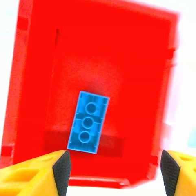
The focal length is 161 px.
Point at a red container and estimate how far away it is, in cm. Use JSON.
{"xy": [36, 81], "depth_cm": 13.7}
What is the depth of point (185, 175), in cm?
6.3
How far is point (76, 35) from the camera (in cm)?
17.9
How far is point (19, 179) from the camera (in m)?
0.07
